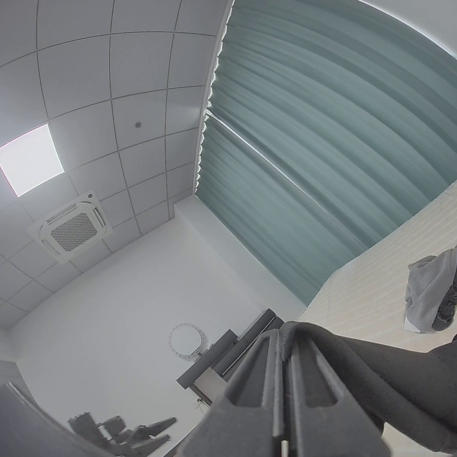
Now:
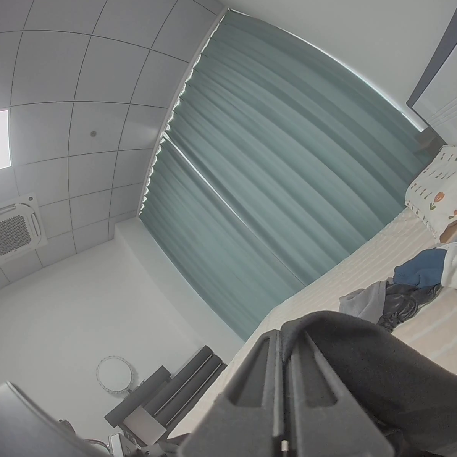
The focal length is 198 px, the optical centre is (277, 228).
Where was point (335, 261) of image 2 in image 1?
[397, 223]
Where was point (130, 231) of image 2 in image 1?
[189, 208]
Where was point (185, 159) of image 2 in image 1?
[233, 132]
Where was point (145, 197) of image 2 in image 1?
[198, 175]
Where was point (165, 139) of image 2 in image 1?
[209, 116]
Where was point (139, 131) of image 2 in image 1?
[182, 113]
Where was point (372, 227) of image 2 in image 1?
[435, 185]
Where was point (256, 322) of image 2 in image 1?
[318, 285]
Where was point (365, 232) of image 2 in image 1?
[427, 191]
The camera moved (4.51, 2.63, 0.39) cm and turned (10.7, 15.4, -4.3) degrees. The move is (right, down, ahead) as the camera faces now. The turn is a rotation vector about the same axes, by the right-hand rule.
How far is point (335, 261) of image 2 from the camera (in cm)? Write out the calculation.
Same point in image 1: (397, 223)
Lens distortion: too large to triangulate
Estimated depth ≈ 178.9 cm
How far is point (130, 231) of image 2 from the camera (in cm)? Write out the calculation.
Same point in image 1: (189, 208)
Lens distortion: too large to triangulate
Estimated depth ≈ 277.9 cm
